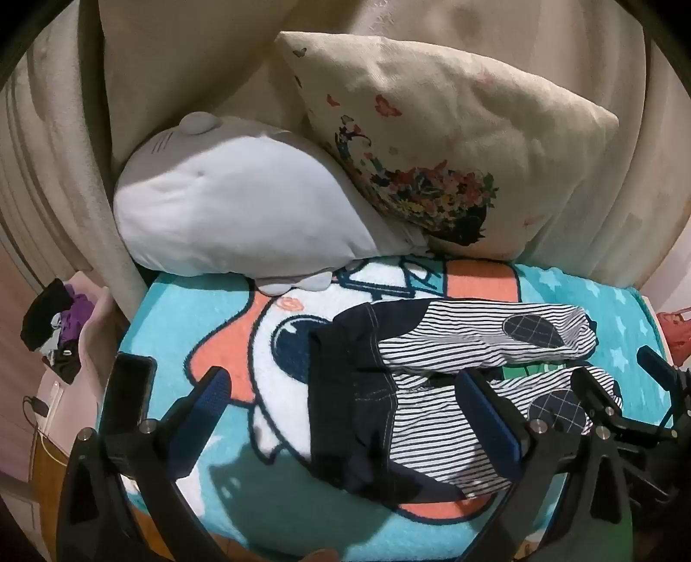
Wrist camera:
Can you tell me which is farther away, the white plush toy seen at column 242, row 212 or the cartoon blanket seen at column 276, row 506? white plush toy
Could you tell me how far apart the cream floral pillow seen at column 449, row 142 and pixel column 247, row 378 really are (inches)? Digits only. 12.7
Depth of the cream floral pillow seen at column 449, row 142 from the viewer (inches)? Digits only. 8.4
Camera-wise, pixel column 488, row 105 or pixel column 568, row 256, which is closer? pixel column 488, row 105
